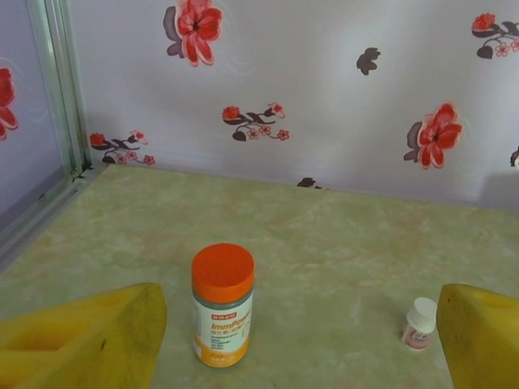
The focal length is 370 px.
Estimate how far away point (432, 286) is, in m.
0.46
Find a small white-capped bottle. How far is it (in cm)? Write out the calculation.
Position in the image: (415, 333)
Opposite edges: (411, 348), (428, 299)
Size in pixels = √((428 − 411)² + (348 − 299)²) = 52 px
True size ≈ 5.5 cm
Distance = focal length × true size / size in pixels = 370 × 5.5 / 52 = 39.1 cm
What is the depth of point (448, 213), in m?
0.61
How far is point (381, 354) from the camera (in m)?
0.37
